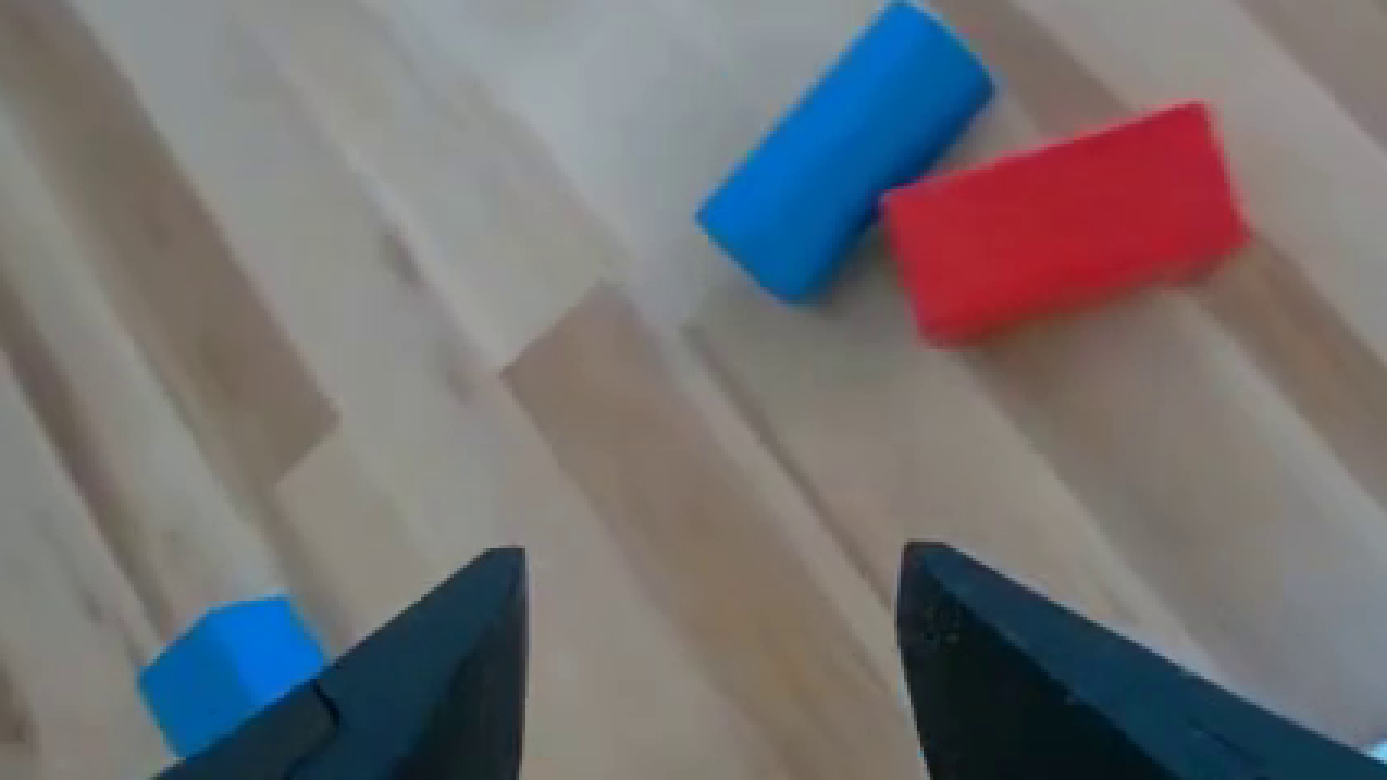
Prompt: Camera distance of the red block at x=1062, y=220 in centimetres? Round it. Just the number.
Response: 20

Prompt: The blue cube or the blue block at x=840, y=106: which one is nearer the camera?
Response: blue block

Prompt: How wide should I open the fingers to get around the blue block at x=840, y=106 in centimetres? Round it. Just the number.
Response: 3

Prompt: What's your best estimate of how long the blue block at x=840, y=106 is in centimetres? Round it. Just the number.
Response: 6

